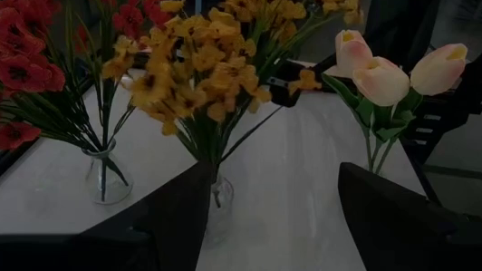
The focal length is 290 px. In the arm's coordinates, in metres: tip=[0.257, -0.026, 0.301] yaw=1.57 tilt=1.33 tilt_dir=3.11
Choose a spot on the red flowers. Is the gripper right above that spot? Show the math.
Red flowers: pixel (14, 62)
Spot straight below the gripper: below the image
Gap right in the image ≈ -0.184 m
Gap up in the image ≈ 0.123 m
Image right, in the arm's axes = (cos(yaw), sin(yaw)) = (cos(1.57), sin(1.57)) = (0.001, 1.000)
Image up, in the arm's axes = (-sin(yaw), cos(yaw)) = (-1.000, 0.001)
Move = gap right × image right + gap up × image up = -0.184 × (0.001, 1.000) + 0.123 × (-1.000, 0.001) = (-0.123, -0.184) m
Goal = tip + move = (0.257, -0.026) + (-0.123, -0.184) = (0.134, -0.210) m
Length of the move = √((-0.123)² + (-0.184)²) = 0.221 m
Lined up (within 0.02 m)? 0.221 ≥ 0.02, so no
